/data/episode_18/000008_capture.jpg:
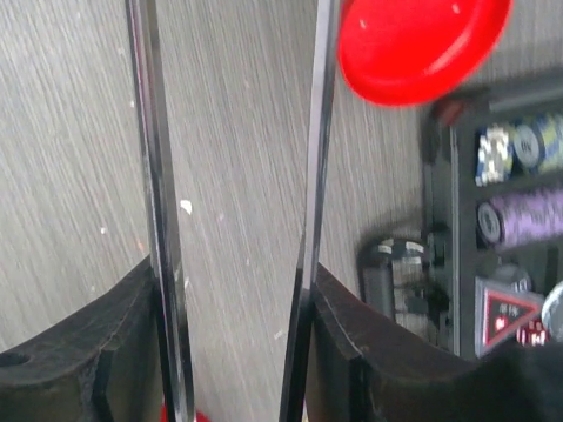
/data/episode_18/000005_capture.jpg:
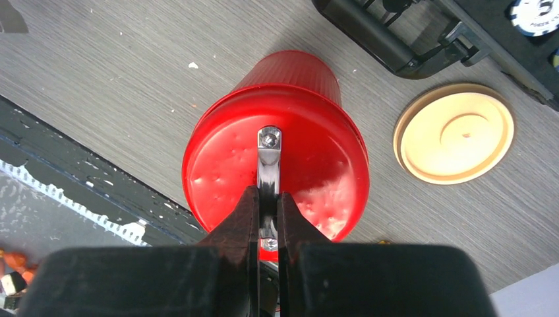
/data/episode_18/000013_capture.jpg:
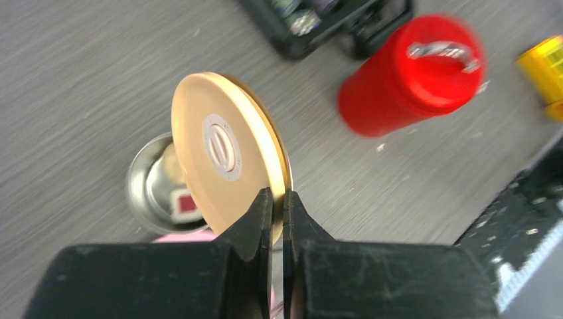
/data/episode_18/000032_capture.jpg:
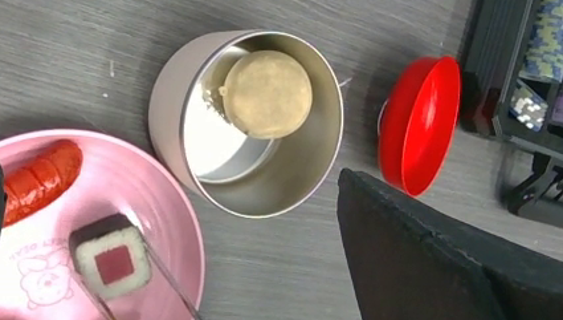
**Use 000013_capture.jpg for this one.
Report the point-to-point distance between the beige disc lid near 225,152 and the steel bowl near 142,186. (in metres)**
0.229 m

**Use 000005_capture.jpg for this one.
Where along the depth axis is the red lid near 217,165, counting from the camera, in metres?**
0.152 m

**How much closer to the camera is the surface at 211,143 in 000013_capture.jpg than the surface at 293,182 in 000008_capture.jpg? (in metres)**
0.201 m

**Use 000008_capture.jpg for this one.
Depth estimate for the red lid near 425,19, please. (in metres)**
0.346 m

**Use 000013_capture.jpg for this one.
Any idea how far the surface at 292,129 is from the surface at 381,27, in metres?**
0.224 m

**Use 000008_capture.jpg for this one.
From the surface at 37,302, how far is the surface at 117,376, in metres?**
0.340 m

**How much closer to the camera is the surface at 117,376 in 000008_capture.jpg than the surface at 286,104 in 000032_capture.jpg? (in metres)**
0.305 m

